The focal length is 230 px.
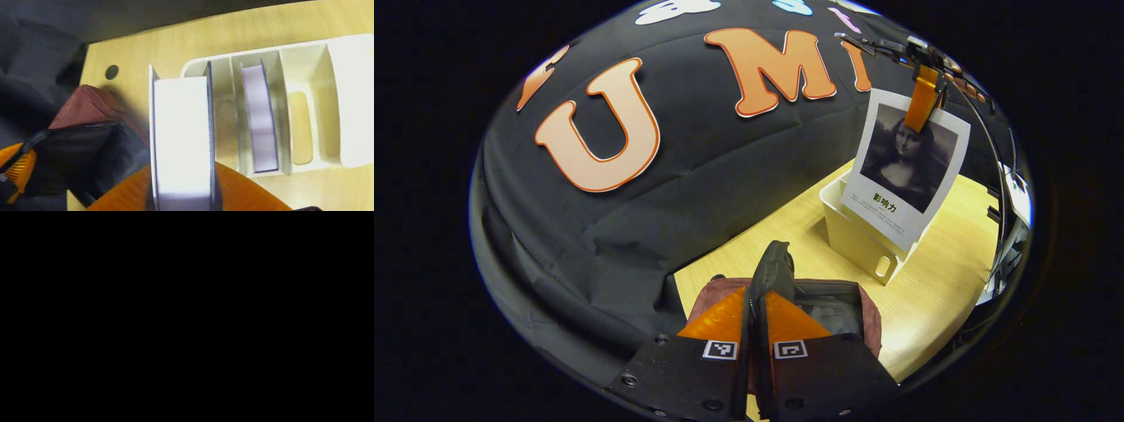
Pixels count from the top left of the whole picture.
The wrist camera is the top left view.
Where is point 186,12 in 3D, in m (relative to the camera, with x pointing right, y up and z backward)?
(-0.001, 0.280, -0.548)

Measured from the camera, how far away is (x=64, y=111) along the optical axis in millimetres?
547

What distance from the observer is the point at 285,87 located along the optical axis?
323mm

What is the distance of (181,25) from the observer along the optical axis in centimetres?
64.0

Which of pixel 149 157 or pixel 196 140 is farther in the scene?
pixel 149 157

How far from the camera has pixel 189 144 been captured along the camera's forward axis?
4.92 inches

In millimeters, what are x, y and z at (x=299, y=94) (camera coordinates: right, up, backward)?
(255, 19, -459)

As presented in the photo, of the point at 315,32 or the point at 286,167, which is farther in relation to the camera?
the point at 315,32

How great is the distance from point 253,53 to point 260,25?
10.80 inches

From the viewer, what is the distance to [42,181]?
1.201ft

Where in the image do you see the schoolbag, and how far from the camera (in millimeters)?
(85, 143), 423 millimeters

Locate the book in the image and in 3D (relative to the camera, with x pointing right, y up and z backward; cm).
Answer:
[181,122], at (-0.3, -1.1, -12.7)

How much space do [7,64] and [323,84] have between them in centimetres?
84.8

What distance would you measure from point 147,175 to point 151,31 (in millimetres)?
633

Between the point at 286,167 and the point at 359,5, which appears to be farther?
the point at 359,5

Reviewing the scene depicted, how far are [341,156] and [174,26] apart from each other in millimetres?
595

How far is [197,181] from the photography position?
0.122 meters

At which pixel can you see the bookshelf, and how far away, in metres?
[353, 94], 0.284 metres

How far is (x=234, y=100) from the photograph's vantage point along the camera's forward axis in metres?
0.480

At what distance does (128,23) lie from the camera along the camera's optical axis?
0.583m
